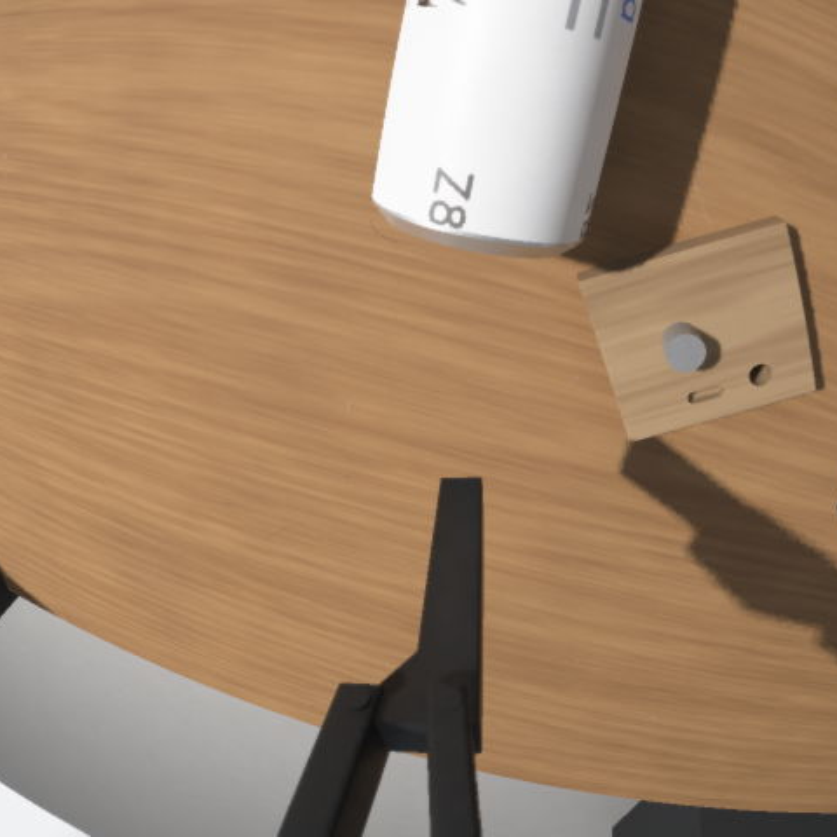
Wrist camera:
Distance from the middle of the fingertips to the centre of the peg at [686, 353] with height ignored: 2.1 centimetres
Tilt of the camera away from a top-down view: 32°
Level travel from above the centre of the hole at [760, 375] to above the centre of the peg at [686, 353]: 2.8 centimetres
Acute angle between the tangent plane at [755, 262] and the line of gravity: 90°
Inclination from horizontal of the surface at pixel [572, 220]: 59°
